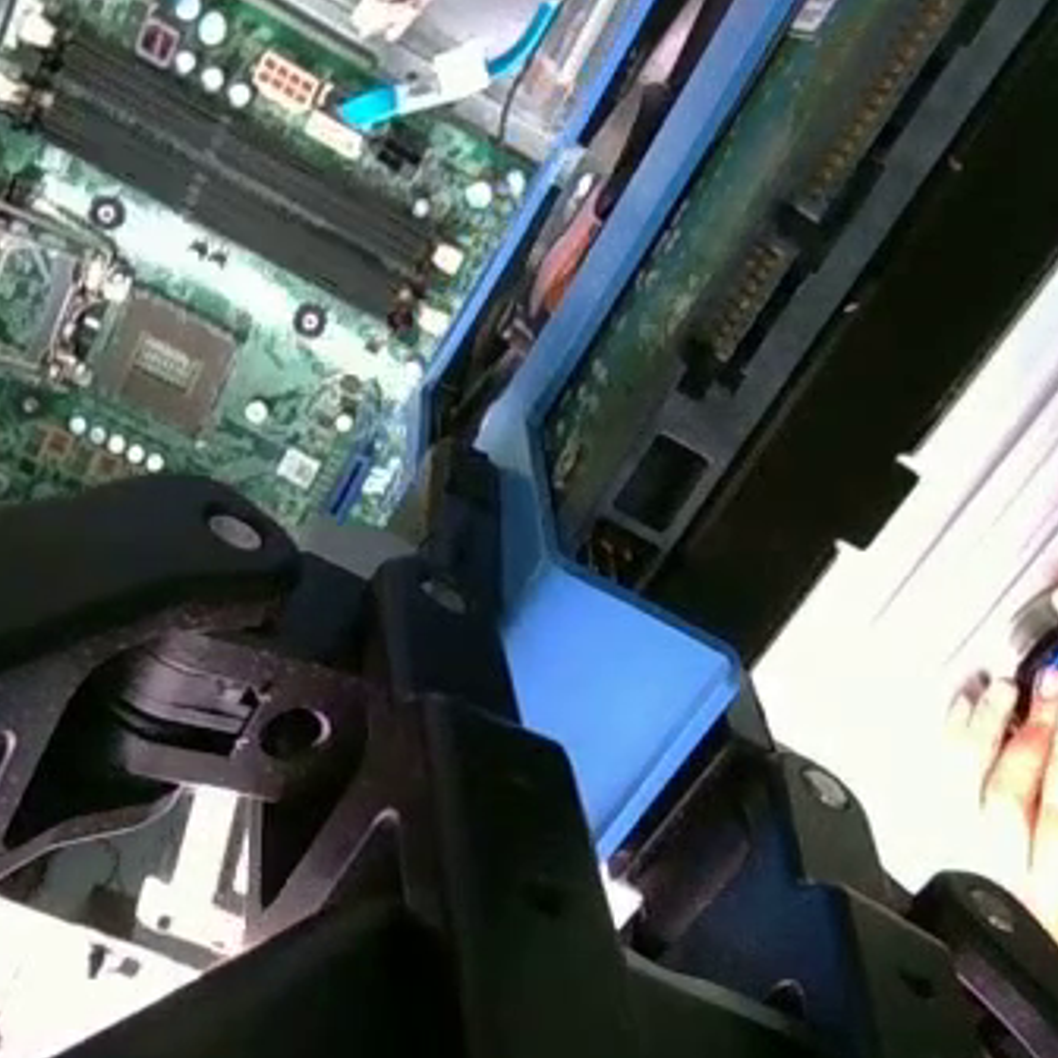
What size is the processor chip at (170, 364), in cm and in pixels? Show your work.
Real span ≈ 3.9 cm
Edge pixels: (115, 335), (218, 389)
Apparent span = √((218 − 115)² + (389 − 335)²) = 116 px
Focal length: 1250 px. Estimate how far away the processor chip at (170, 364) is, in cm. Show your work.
Depth = focal length × real span ÷ apparent span = 1250 × 3.9 ÷ 116 = 42.0 cm
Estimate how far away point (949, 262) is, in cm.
11.7
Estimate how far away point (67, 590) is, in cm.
9.1
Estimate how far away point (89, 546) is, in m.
0.097
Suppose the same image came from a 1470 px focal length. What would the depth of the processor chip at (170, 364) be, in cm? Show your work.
Depth = focal length × real span ÷ apparent span = 1470 × 3.9 ÷ 116 = 49.4 cm
